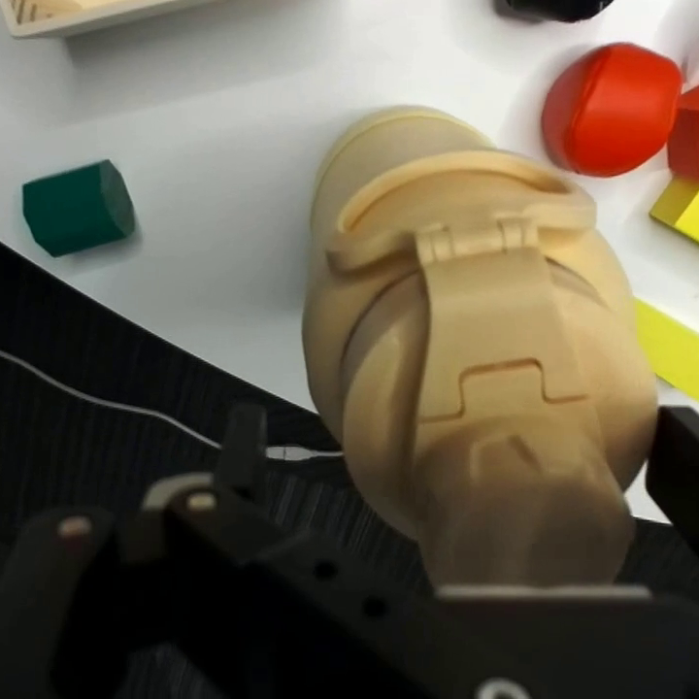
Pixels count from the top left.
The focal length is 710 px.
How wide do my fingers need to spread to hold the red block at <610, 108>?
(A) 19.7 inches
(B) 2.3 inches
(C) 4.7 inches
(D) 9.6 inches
(B)
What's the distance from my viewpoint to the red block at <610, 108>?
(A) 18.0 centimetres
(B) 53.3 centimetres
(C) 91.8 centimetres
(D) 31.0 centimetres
(D)
